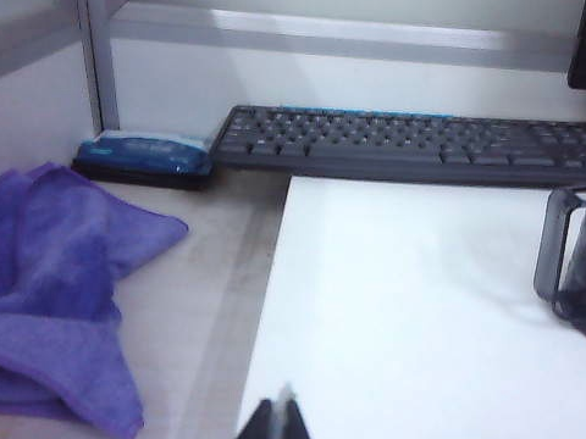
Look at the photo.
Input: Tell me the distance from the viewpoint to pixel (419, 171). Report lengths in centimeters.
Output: 45.6 centimeters
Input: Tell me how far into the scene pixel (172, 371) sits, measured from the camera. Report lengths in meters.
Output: 0.352 meters
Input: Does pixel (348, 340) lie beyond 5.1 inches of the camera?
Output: yes
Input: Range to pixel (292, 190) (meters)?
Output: 0.448 meters
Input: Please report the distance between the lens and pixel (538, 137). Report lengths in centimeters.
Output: 51.1 centimeters
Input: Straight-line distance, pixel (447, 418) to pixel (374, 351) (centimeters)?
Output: 5.1 centimeters
